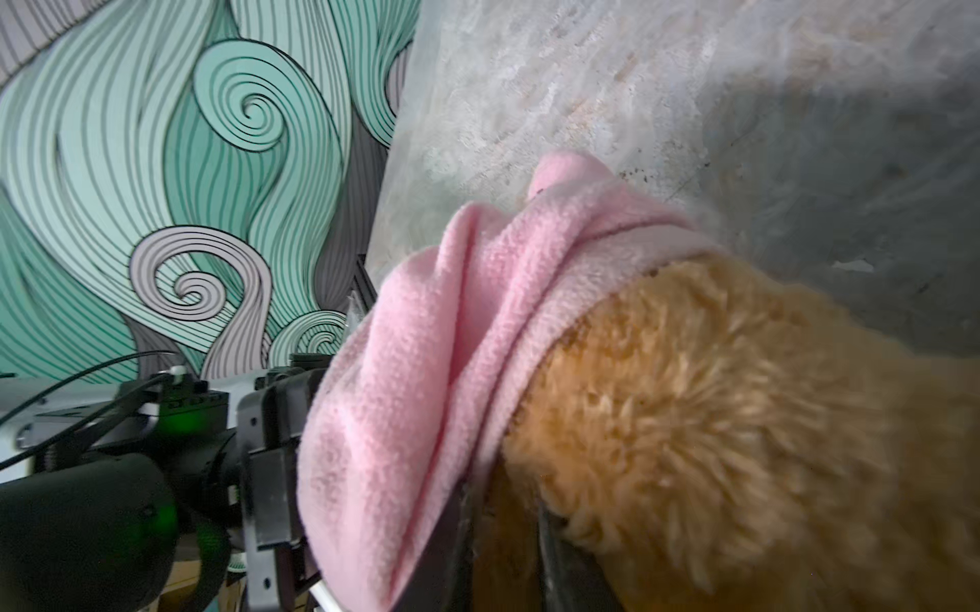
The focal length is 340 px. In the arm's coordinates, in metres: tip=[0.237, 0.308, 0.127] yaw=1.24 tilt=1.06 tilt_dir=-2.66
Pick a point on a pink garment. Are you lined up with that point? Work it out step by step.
Pink garment: pixel (444, 336)
Going straight down, the gripper lands at: (500, 497)
Gap right in the image ≈ 0.004 m
Gap up in the image ≈ 0.040 m
Image right, in the arm's axes = (cos(yaw), sin(yaw)) = (cos(1.24), sin(1.24)) = (0.325, 0.946)
Image up, in the arm's axes = (-sin(yaw), cos(yaw)) = (-0.946, 0.325)
Move = gap right * image right + gap up * image up = 0.004 * (0.325, 0.946) + 0.040 * (-0.946, 0.325) = (-0.037, 0.017) m
Target = tip + move = (0.237, 0.308) + (-0.037, 0.017) = (0.200, 0.325) m
Distance to move = sqrt((-0.037)^2 + 0.017^2) = 0.041 m
Lined up (within 0.02 m)? 0.041 >= 0.02, so no
